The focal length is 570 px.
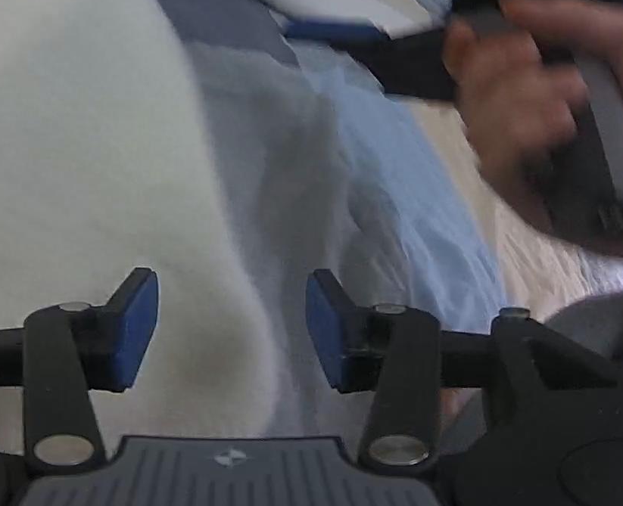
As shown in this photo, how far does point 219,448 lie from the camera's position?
6.6 cm

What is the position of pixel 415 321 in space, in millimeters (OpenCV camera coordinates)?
(20, 13, 107)

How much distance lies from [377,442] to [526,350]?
3.6 cm

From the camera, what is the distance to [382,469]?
2.58 inches

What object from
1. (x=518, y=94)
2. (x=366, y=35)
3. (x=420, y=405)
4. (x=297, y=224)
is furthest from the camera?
(x=297, y=224)

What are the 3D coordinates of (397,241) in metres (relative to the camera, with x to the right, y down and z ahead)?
(0.055, -0.006, 0.362)

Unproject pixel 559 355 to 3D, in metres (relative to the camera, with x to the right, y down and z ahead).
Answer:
(0.043, 0.019, 0.091)

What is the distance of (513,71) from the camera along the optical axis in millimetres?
192

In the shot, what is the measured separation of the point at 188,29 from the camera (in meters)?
0.359

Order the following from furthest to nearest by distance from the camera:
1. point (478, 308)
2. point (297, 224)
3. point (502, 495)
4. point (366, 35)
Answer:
point (478, 308) > point (297, 224) > point (366, 35) > point (502, 495)

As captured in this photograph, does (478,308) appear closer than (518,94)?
No

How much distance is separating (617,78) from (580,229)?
61mm

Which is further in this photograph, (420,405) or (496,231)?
(496,231)

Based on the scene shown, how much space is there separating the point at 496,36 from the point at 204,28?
24.1 cm

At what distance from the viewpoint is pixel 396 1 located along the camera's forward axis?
2.455 feet

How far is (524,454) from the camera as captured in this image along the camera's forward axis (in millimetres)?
65

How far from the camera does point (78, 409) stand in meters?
0.071

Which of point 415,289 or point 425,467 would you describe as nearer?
point 425,467

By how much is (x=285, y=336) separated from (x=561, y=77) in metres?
0.161

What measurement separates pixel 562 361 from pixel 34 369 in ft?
0.280

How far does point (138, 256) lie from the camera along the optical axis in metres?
0.171

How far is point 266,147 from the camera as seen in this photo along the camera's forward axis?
1.142ft

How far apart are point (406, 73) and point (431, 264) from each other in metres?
0.152
